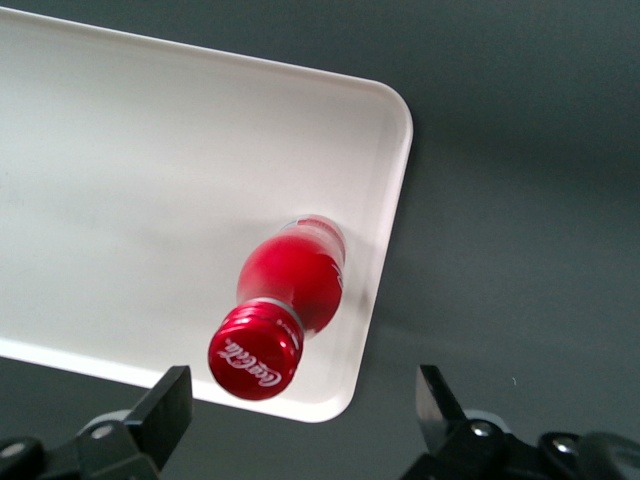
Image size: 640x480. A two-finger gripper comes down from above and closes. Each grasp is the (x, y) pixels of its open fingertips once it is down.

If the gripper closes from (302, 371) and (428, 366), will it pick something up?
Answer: No

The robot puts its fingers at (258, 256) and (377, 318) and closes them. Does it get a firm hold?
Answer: No

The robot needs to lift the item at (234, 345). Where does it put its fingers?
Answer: [[209, 297], [328, 352]]

